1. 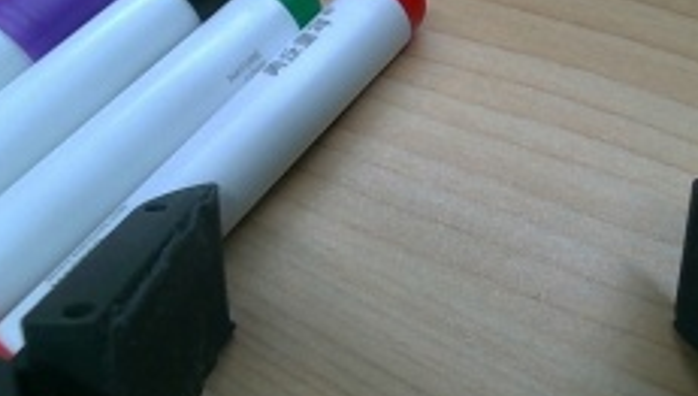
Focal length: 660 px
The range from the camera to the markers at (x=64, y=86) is 4.4 in.
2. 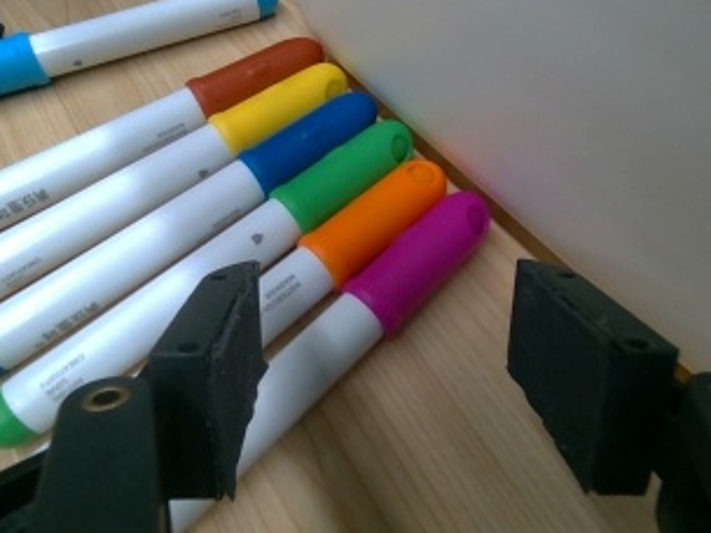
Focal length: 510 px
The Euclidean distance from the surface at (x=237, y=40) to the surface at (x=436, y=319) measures 5.2 in.
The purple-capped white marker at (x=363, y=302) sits 5.0 in from the camera.
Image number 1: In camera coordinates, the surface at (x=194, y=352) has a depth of 3.1 in.
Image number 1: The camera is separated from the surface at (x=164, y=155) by 3.9 in.
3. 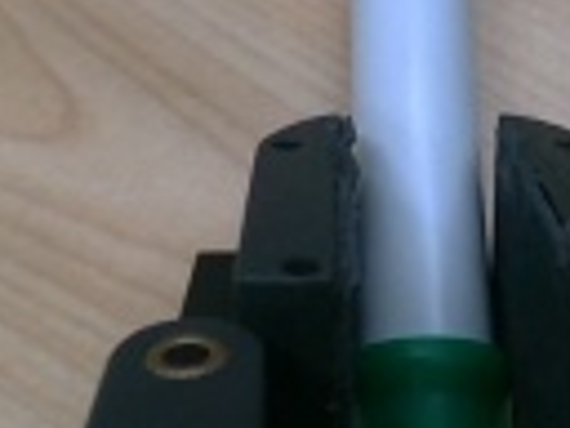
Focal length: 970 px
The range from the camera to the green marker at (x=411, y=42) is 3.8 in.
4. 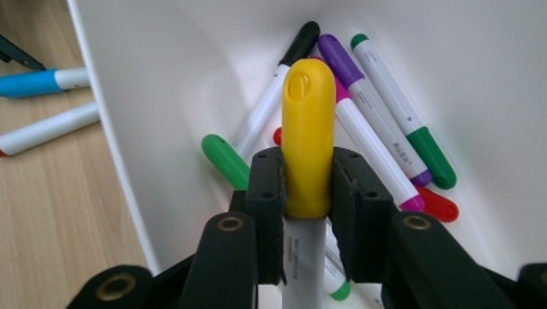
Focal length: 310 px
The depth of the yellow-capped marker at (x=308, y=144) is 3.8 in.
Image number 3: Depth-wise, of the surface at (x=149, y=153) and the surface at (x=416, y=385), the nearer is the surface at (x=416, y=385).
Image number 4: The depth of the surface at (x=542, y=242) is 7.3 in.
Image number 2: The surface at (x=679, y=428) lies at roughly 2.6 in from the camera.
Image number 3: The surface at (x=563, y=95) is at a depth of 4.8 in.
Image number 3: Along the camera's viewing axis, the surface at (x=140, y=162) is 4.8 in out.
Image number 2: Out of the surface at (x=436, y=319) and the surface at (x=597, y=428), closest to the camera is the surface at (x=597, y=428).
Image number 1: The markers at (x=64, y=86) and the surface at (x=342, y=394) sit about 2.7 in from each other.
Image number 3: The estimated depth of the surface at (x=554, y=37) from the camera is 5.0 in.
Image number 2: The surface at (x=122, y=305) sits 5.0 in from the camera.
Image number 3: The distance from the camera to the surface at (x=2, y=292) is 4.6 in.
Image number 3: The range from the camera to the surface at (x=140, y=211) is 4.7 in.
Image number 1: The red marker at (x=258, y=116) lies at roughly 4.1 in from the camera.
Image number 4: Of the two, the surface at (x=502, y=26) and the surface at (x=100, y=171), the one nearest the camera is the surface at (x=502, y=26).
